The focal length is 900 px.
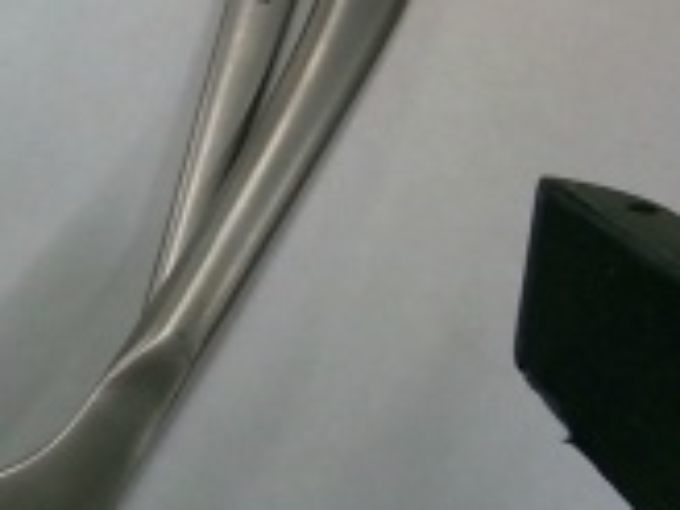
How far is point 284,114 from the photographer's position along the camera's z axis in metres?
0.16

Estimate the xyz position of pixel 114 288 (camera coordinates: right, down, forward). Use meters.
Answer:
(-0.038, 0.006, 0.150)

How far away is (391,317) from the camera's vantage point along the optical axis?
166 millimetres

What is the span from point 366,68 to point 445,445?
68mm

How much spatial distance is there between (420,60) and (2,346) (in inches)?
3.65

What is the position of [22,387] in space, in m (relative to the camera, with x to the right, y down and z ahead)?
(-0.052, 0.022, 0.143)

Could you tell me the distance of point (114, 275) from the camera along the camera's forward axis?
15.0 centimetres

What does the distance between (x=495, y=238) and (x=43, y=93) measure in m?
0.09

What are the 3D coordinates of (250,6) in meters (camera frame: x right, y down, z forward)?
(-0.016, -0.045, 0.162)

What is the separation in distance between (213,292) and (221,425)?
22mm

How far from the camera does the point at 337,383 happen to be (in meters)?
0.16

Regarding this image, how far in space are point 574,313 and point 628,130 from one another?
0.358 feet

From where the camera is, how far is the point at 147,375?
140mm

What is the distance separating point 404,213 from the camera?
6.66 inches

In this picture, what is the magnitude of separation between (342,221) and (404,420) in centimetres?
3.6

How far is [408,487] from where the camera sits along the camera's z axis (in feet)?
0.53

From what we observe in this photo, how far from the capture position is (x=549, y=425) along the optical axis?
6.80 inches

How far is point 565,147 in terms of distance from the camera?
18.1 cm
